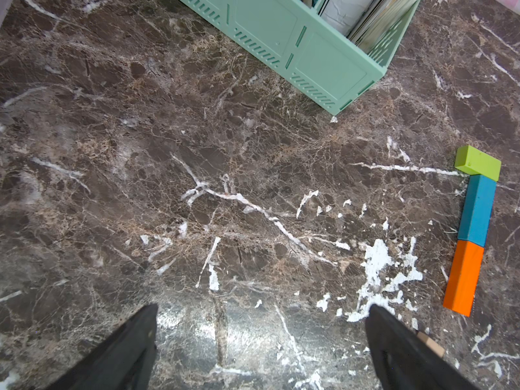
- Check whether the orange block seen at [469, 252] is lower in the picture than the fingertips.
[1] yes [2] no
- 2
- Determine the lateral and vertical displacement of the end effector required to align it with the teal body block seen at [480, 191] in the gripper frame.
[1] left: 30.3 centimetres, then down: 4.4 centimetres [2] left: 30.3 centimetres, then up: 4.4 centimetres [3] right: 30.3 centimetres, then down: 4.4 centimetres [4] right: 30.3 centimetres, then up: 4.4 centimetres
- 3
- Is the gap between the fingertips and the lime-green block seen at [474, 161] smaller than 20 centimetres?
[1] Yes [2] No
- 2
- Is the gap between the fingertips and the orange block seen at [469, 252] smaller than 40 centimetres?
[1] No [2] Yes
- 2
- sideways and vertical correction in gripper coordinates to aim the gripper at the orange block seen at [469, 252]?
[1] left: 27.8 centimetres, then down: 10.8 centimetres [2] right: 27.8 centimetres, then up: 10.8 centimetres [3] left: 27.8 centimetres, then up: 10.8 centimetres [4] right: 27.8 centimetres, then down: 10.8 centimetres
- 4
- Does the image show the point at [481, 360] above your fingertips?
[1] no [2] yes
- 1
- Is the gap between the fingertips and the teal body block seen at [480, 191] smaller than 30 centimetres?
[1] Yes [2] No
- 2
